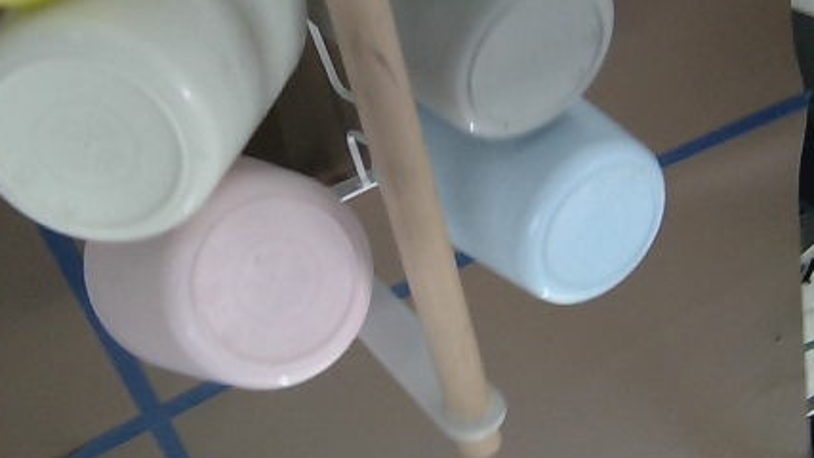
At its longest, the pale pink IKEA cup measures roughly seventy-seven millimetres.
The real width of the pale pink IKEA cup is roughly fifty-two millimetres.
